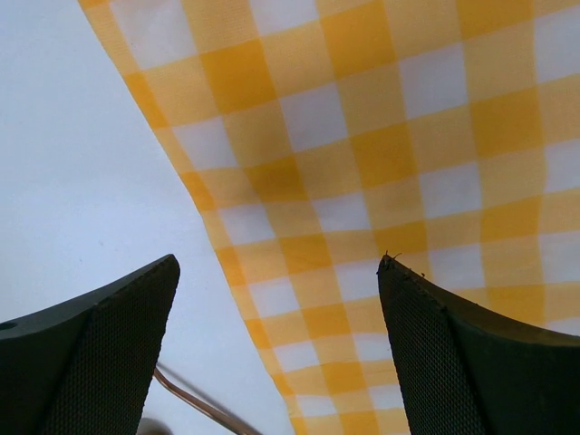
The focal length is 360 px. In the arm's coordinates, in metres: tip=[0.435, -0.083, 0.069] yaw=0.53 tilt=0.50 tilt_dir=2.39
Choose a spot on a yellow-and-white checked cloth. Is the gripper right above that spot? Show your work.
Yellow-and-white checked cloth: at (333, 131)
Spot straight below the gripper: (291, 219)
Gap right in the picture ≈ 0.019 m
Gap up in the picture ≈ 0.047 m
Picture right, in the arm's axes = (cos(yaw), sin(yaw)) = (cos(0.53), sin(0.53)) = (0.863, 0.506)
Picture up, in the arm's axes = (-sin(yaw), cos(yaw)) = (-0.506, 0.863)
Move = gap right * picture right + gap up * picture up = 0.019 * (0.863, 0.506) + 0.047 * (-0.506, 0.863) = (-0.007, 0.050) m
Goal = tip + move = (0.435, -0.083) + (-0.007, 0.050) = (0.428, -0.033) m
Distance to move = sqrt((-0.007)^2 + 0.050^2) = 0.050 m
Lined up (within 0.02 m)? 0.050 >= 0.02, so no
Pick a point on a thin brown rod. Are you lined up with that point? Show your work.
Thin brown rod: at (218, 416)
Spot straight below the gripper: (291, 219)
Gap right in the picture ≈ -0.059 m
Gap up in the picture ≈ -0.181 m
Picture right, in the arm's axes = (cos(yaw), sin(yaw)) = (cos(0.53), sin(0.53)) = (0.863, 0.506)
Picture up, in the arm's axes = (-sin(yaw), cos(yaw)) = (-0.506, 0.863)
Move = gap right * picture right + gap up * picture up = -0.059 * (0.863, 0.506) + (-0.181) * (-0.506, 0.863) = (0.041, -0.186) m
Goal = tip + move = (0.435, -0.083) + (0.041, -0.186) = (0.476, -0.269) m
Distance to move = sqrt(0.041^2 + (-0.186)^2) = 0.190 m
Lined up (within 0.02 m)? 0.190 >= 0.02, so no
